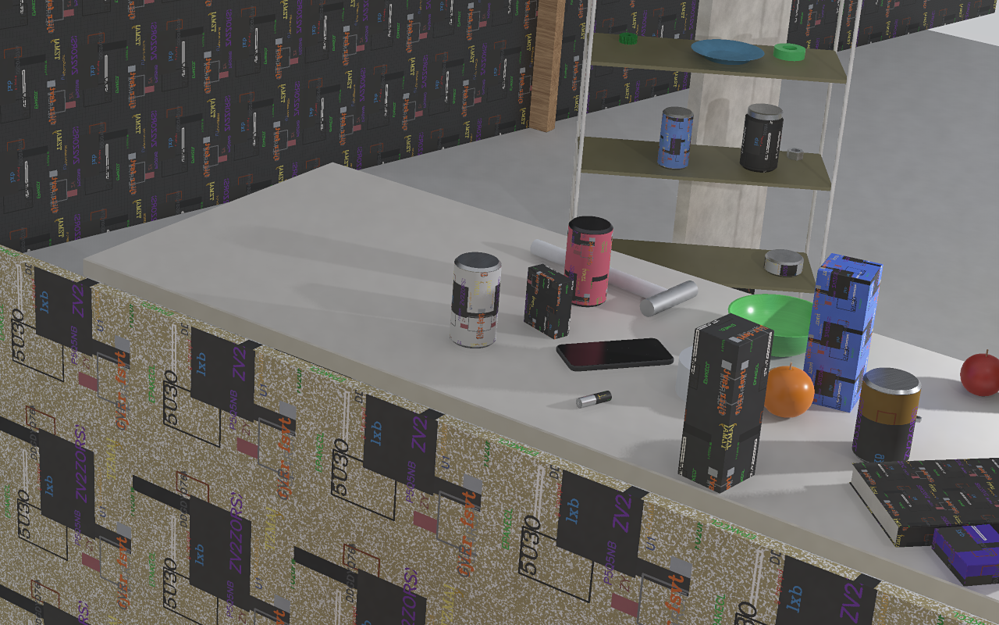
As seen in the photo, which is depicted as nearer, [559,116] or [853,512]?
[853,512]

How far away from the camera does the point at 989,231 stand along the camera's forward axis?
5.426 meters

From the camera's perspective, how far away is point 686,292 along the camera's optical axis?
9.810ft

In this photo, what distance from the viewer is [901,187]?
5.697 meters

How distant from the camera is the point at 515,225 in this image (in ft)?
10.643

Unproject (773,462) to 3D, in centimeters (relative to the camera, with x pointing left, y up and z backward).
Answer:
(-34.9, -19.1, -255.5)

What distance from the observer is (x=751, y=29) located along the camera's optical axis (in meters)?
4.510

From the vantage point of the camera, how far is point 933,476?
249.2 centimetres

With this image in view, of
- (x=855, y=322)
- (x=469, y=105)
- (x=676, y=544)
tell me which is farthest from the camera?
(x=469, y=105)

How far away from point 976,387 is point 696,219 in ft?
6.047

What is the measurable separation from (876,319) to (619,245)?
0.742 meters

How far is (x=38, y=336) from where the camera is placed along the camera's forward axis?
8.981ft

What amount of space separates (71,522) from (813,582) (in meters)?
1.163

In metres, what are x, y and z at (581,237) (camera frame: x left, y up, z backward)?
(-0.119, 0.110, -2.917)

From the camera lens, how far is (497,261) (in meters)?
2.783

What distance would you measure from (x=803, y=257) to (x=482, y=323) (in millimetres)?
1861

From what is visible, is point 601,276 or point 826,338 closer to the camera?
point 826,338
